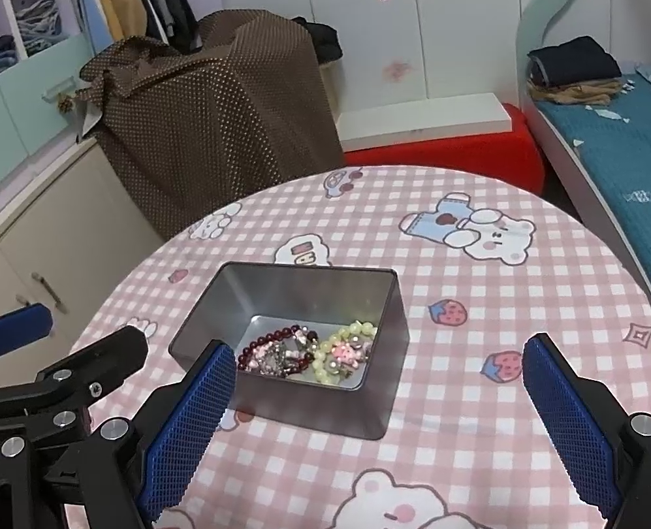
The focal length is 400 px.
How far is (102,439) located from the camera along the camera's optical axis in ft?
0.230

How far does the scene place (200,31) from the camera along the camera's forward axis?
130.9 cm

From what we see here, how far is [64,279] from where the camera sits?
82.9 cm

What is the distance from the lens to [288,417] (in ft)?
0.861

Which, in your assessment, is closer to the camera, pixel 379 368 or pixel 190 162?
pixel 379 368

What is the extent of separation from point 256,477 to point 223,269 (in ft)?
0.530

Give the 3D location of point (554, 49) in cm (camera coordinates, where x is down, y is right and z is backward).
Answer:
(-76.9, 80.2, -112.2)

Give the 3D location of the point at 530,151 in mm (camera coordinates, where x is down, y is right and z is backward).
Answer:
(-384, 698, -1219)

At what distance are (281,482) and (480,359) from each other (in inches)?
6.47

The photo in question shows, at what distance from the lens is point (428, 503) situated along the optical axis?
20.6 cm

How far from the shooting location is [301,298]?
1.049ft

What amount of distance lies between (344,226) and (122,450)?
379 mm

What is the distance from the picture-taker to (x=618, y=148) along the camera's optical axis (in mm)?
873

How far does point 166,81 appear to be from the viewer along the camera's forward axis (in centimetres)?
84.6

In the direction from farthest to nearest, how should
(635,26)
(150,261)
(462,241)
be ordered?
(635,26), (150,261), (462,241)

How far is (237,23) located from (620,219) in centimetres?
127.0

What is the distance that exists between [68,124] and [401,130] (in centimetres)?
108.4

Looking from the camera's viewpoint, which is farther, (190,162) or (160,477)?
(190,162)

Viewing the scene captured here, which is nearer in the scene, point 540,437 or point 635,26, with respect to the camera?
point 540,437

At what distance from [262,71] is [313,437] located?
87.4 cm

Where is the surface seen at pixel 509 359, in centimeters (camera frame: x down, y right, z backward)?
(7.0, 13.0, -26.2)

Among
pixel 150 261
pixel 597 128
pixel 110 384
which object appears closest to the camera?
pixel 110 384

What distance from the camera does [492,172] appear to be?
1.294 meters
